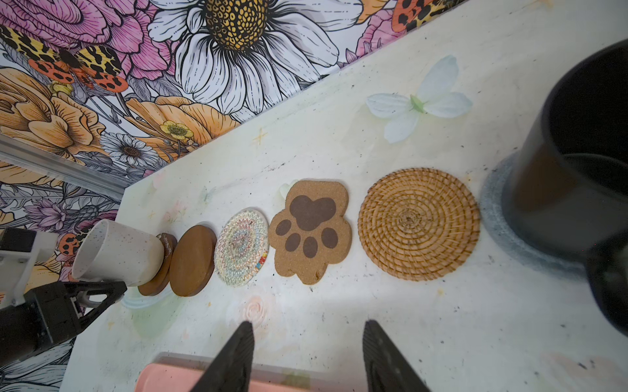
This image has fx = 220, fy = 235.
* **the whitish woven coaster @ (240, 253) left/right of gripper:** left
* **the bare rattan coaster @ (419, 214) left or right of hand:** right
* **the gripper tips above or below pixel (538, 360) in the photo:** above
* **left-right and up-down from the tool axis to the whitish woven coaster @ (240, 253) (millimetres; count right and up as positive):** -92, -110
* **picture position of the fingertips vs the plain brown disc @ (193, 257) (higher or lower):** lower
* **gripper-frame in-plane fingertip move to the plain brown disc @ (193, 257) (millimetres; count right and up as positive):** -183, -143
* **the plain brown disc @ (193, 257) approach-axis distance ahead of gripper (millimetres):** 227
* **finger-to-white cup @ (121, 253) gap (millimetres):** 375
